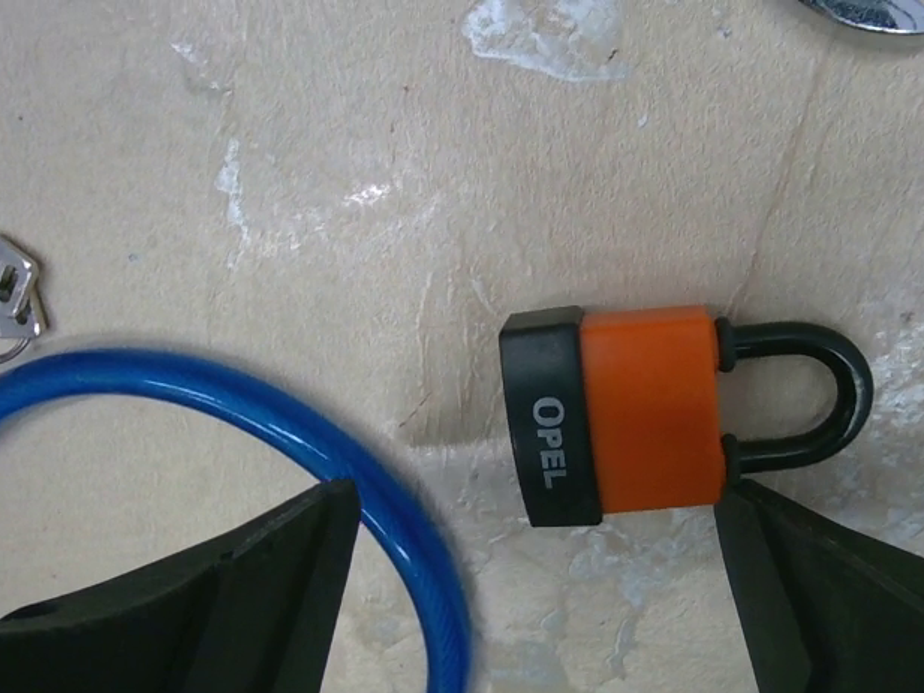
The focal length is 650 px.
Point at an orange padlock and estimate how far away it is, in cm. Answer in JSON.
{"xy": [620, 448], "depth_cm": 13.0}
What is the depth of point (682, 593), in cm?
16.6
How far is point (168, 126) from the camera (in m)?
0.15
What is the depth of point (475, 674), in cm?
19.1
